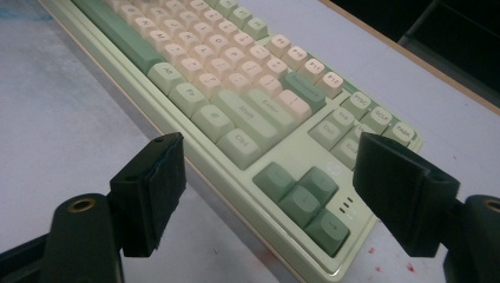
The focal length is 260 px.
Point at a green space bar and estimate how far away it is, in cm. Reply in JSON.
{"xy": [135, 46], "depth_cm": 17.7}
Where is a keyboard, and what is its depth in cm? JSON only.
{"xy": [227, 85], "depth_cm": 18.1}
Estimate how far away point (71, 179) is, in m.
0.136
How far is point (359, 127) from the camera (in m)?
0.180
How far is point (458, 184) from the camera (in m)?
0.067
